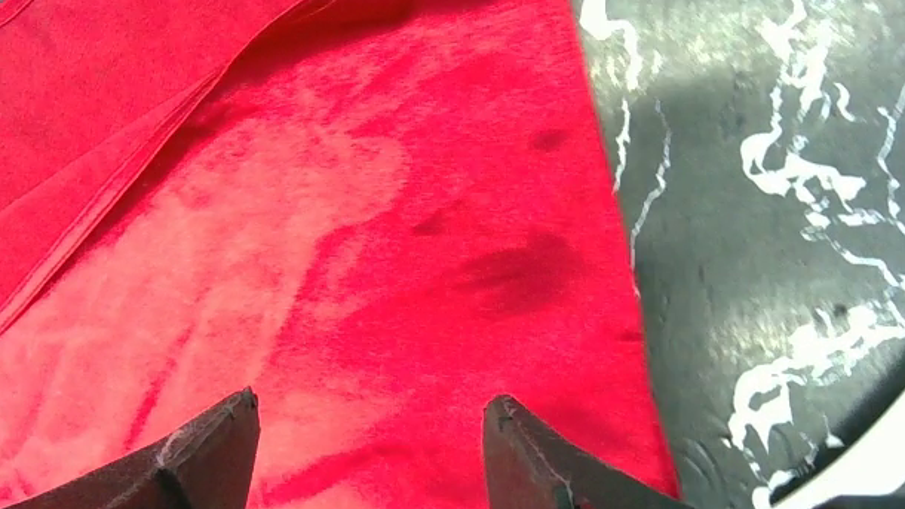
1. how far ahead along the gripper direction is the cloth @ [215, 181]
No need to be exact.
4 inches.
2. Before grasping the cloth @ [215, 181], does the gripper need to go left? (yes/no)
Yes.
